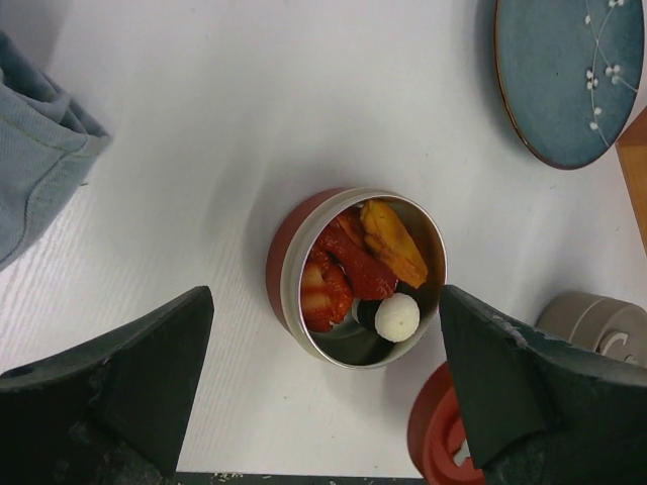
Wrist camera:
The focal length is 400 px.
How much extra distance from the camera does the teal plate at column 571, row 76 have compared with the blue-grey cloth at column 40, row 152? Give it in mm. Digits only.
200
Tell me the distance from the viewpoint to the surface at column 529, row 366. Give it in mm. Digits only.
81
How far from the camera would you say the surface at column 354, row 308 is? Give it in mm. Digits only.
276
Which of the surface at column 556, row 20 or the surface at column 122, row 460 is the shorter distance from the camera?
surface at column 122, row 460
The surface at column 523, row 67 — depth? Give it in mm. Digits only.
336
What distance separates the surface at column 122, row 460 from the blue-grey cloth at column 40, row 152? Give it in mm. Digits only.
145
